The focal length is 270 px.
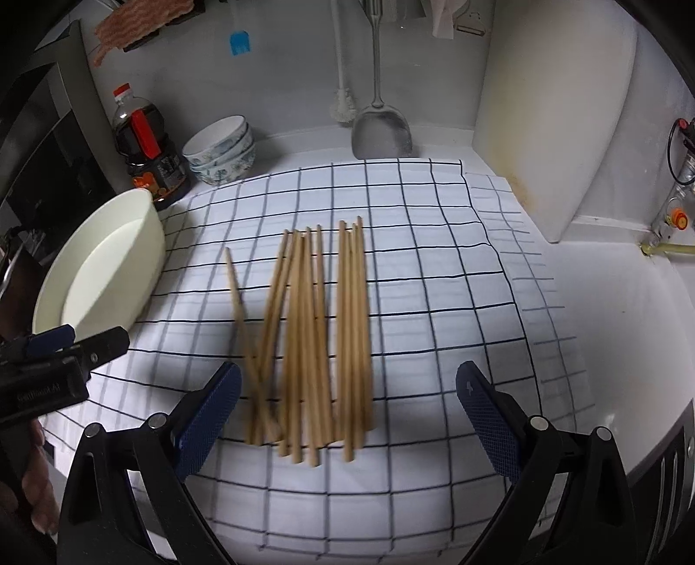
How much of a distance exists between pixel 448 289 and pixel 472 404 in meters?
0.177

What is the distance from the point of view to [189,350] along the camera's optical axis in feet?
0.776

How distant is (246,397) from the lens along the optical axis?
8.24 inches

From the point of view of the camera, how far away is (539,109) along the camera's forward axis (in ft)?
0.710

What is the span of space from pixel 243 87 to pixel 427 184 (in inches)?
13.73

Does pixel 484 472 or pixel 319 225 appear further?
pixel 319 225

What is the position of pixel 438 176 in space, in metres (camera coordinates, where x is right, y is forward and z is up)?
(0.127, 0.337, 0.169)

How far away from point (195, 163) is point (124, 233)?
0.591ft

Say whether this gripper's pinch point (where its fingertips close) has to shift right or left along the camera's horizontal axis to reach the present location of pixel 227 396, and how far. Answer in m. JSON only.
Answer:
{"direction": "left", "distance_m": 0.050}

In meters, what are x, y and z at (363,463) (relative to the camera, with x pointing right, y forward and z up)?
(0.011, 0.174, -0.126)

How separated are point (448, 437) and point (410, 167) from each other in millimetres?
334

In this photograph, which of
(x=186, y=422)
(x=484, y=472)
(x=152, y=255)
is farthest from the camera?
(x=152, y=255)

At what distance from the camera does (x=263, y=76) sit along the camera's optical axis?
1.028 ft

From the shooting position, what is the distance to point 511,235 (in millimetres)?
291

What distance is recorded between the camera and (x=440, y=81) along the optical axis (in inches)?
12.98

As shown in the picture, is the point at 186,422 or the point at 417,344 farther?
the point at 417,344

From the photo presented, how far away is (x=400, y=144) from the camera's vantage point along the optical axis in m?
0.351

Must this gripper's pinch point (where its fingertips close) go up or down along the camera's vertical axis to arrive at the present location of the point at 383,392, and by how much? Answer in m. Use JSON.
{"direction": "down", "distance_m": 0.041}

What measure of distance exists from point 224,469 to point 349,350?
0.153 m

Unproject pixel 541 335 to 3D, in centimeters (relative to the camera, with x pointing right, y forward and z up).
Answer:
(19.3, 21.5, -3.9)

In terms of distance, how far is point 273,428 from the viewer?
0.188 meters

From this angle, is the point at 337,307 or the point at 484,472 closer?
the point at 484,472

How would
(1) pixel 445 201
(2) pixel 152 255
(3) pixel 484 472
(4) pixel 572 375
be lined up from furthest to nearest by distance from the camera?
(1) pixel 445 201
(2) pixel 152 255
(4) pixel 572 375
(3) pixel 484 472

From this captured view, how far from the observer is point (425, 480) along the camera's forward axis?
6.34 inches

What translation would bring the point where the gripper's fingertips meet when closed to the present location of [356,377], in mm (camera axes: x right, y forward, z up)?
(5, 83, -30)

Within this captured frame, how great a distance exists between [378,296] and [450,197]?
0.187 m

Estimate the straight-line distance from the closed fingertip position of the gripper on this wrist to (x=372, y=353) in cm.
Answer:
10.0
